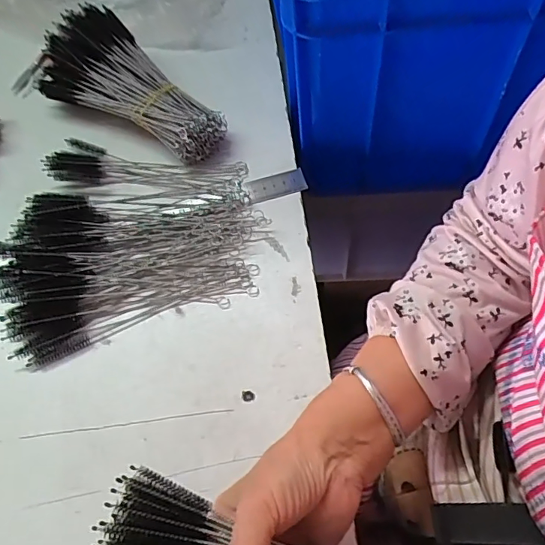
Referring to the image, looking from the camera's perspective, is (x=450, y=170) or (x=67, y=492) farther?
(x=450, y=170)

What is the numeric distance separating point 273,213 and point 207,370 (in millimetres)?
157

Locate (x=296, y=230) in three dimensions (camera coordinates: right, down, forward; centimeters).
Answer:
(2.2, -3.9, 44.6)

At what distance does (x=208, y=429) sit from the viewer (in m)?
0.373

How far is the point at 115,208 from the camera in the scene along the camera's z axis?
1.498 feet

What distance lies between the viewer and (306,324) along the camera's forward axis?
404 mm

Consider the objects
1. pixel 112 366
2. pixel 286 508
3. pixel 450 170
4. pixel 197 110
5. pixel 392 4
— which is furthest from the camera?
pixel 450 170

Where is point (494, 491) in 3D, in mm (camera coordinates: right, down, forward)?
(146, 144, 321)

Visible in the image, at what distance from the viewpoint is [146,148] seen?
19.37 inches

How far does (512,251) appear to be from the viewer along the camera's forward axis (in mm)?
321

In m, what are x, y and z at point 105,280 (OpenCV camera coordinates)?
(-0.143, 0.007, 0.418)

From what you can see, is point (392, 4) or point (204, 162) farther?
point (204, 162)

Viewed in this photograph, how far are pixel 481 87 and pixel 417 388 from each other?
0.293 m

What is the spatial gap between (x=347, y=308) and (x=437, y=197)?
0.596 metres

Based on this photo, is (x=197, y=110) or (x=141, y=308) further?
(x=197, y=110)

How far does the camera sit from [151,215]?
0.453 m

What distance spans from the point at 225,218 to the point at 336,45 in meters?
0.172

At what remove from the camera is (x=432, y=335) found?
310mm

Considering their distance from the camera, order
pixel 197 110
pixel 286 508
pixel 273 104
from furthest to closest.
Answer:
1. pixel 273 104
2. pixel 197 110
3. pixel 286 508

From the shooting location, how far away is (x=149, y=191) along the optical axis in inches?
18.43

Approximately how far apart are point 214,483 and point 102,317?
16.6 centimetres

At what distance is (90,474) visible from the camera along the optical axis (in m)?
0.364

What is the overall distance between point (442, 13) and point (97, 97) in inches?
13.11
